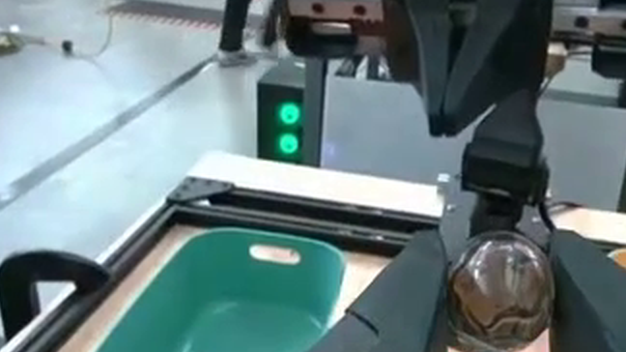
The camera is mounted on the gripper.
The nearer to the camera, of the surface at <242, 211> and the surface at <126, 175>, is the surface at <242, 211>.
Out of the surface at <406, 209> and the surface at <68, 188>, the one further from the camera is the surface at <68, 188>.
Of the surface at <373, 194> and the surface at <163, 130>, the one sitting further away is the surface at <163, 130>.
